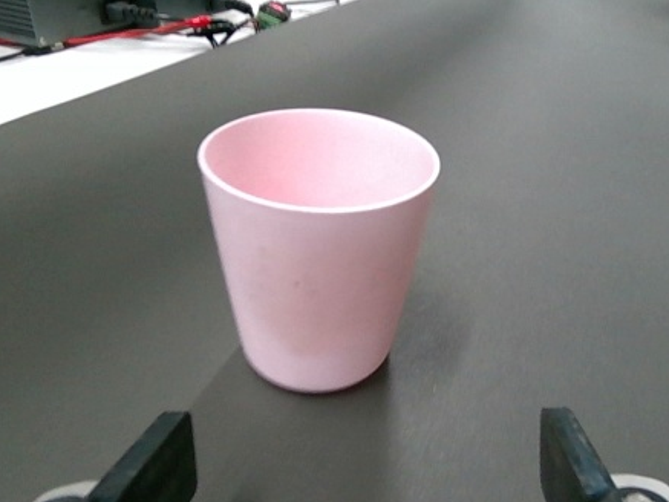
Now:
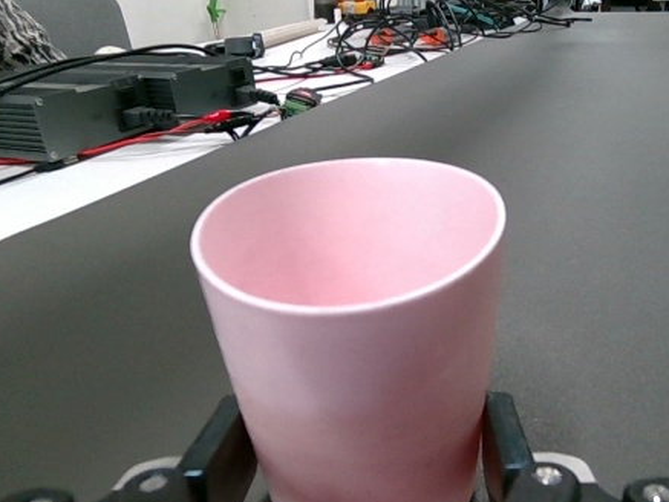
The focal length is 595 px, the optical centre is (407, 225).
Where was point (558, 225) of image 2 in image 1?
[493, 153]
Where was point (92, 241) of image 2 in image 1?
[105, 126]
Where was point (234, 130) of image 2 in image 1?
[214, 37]
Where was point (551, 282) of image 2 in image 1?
[484, 195]
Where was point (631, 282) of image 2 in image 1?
[541, 201]
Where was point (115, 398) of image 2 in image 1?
[162, 246]
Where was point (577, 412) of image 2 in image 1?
[492, 279]
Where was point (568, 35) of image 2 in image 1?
out of view
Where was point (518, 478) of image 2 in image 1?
on the gripper
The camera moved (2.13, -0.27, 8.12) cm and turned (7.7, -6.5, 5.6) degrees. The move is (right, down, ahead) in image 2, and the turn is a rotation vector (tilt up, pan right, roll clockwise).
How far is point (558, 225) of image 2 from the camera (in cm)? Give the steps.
Match in image 1: (493, 153)
Lens distortion: small
Corrected for the turn = (493, 153) rotated by (-7.7, 6.5, -5.6) degrees = (559, 221)
Parallax in y = 221 - 225 = -4 px, too small to triangulate
Estimated depth ≈ 32.3 cm
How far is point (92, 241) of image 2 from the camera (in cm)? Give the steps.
Match in image 1: (105, 126)
Lens distortion: small
Corrected for the turn = (105, 126) rotated by (-7.7, 6.5, -5.6) degrees = (184, 235)
Parallax in x = 184 - 92 = 92 px
Pixels from centre = 184 - 407 = -223 px
Depth = (focal length * move right - pixels from centre * move ahead) / parallax = (595 * 2.13 - (-223) * 8.12) / 92 = (1267.35 - (-1810.76)) / 92 = 3078.11 / 92 = 33.5 cm
